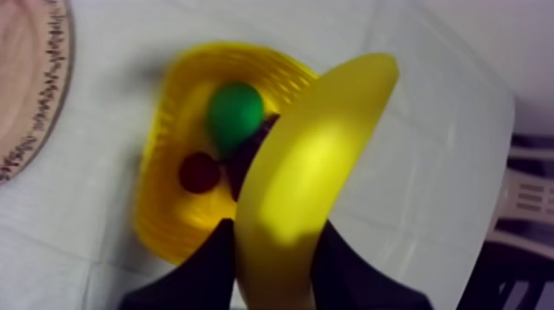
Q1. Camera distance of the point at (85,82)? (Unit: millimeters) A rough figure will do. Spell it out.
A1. Three hundred nine millimetres.

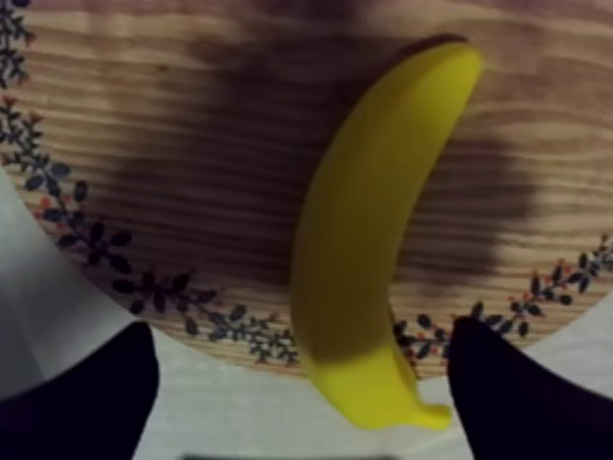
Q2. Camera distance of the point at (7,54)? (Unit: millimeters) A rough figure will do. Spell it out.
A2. One hundred twenty-seven millimetres.

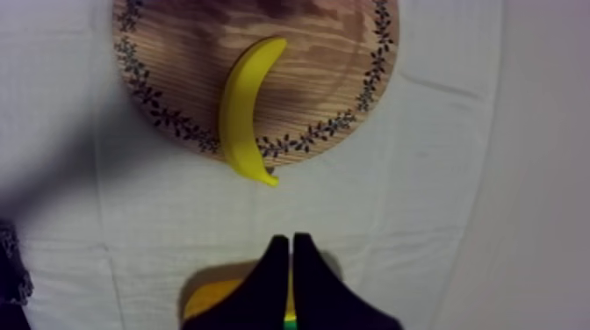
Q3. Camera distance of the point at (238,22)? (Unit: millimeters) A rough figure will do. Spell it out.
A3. Three hundred five millimetres.

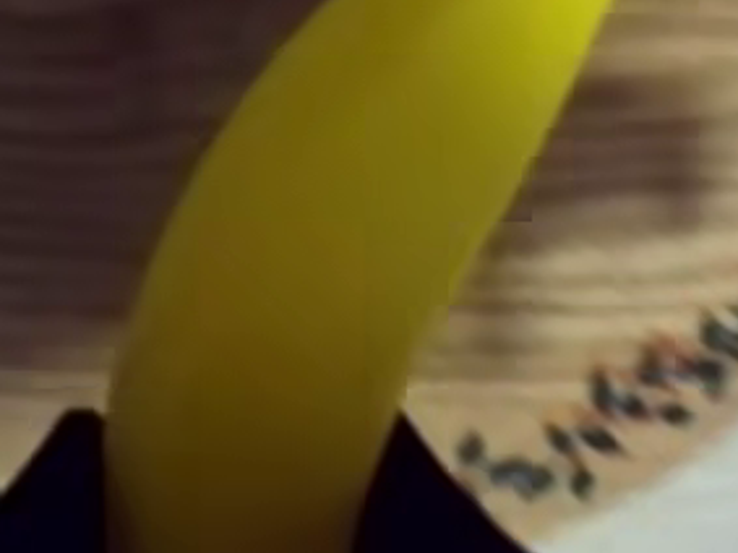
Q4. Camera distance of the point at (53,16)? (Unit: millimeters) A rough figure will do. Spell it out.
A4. One hundred thirty-nine millimetres.

